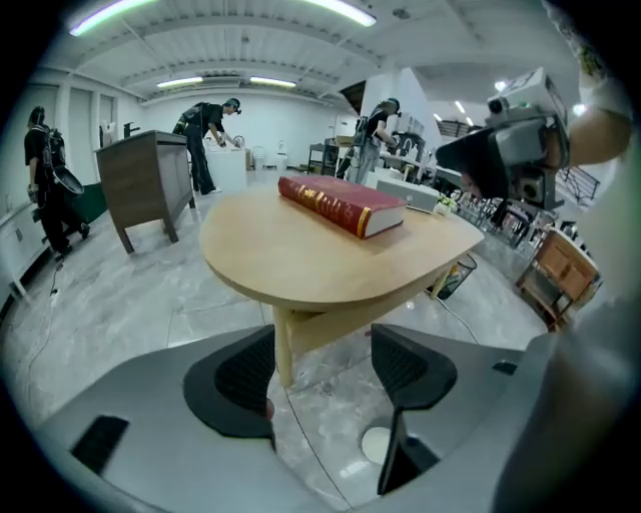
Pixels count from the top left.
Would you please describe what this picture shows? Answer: A gripper faces a light wooden table with a thick red book on it, in a bright white room where several people are standing or working at other furniture.
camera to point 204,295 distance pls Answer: ~22.7 in
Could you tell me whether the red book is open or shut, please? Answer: The red book is shut.
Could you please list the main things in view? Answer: Table, book, people, desk, cabinet, gripper fingers, basket, cables
